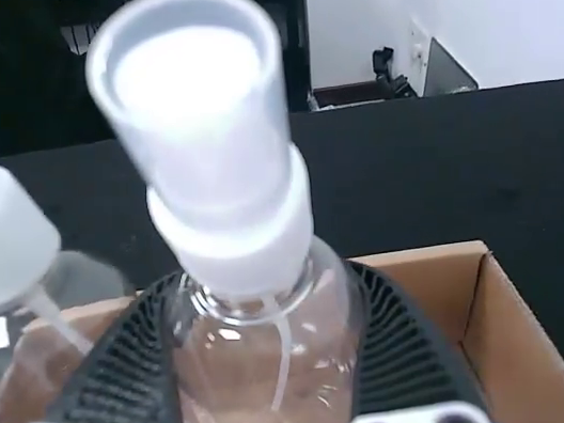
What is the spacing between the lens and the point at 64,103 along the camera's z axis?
2.012 feet

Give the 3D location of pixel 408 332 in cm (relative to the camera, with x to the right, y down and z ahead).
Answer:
(2.6, 2.5, 10.0)

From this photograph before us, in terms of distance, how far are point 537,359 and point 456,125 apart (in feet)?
0.61

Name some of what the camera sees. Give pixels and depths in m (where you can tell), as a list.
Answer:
- cardboard box [494,300]: 0.158 m
- capped bottle [257,386]

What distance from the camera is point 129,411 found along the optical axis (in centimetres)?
8.5

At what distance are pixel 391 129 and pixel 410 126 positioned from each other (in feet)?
0.04

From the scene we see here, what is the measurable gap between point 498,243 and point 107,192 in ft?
0.69

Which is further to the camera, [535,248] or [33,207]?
[535,248]

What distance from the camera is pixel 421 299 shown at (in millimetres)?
173

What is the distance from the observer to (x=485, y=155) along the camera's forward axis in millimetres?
270

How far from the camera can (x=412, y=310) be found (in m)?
0.11

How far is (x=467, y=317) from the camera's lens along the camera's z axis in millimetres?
178

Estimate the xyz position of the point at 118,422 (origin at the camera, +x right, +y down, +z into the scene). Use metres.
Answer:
(-0.028, 0.036, 0.084)

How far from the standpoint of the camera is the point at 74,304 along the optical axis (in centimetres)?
11.2

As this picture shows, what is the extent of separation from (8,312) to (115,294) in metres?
0.03

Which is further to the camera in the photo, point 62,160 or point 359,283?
point 62,160

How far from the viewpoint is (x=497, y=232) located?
0.23 meters

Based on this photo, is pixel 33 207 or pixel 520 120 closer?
pixel 33 207
